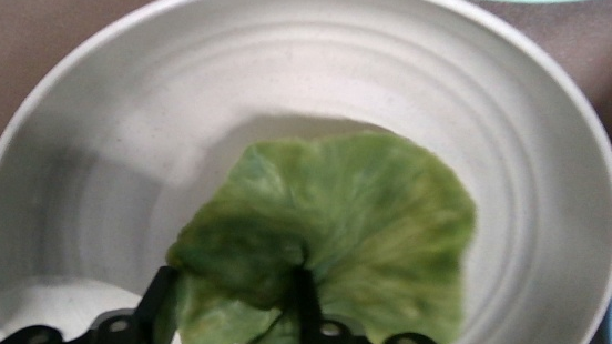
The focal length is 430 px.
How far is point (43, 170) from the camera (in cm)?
12.8
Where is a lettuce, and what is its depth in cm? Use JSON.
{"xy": [369, 228], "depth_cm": 13.8}
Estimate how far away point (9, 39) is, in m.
0.127
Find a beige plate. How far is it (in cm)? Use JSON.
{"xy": [113, 148], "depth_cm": 13.5}
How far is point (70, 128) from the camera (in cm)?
12.3
